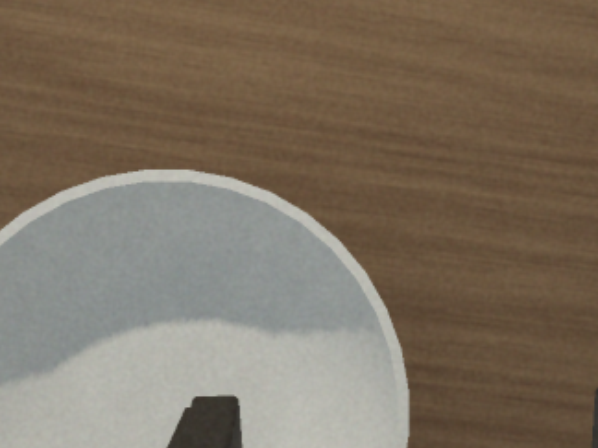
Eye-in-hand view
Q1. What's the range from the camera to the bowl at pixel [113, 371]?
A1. The camera is 0.27 meters from the bowl at pixel [113, 371].

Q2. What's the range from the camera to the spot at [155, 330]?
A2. The camera is 0.27 meters from the spot at [155, 330].

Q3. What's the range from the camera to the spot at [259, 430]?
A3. The camera is 0.27 meters from the spot at [259, 430].

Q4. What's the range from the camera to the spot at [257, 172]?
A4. The camera is 0.28 meters from the spot at [257, 172].

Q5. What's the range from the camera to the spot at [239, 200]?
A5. The camera is 0.25 meters from the spot at [239, 200].

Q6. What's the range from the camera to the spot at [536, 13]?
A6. The camera is 0.29 meters from the spot at [536, 13].

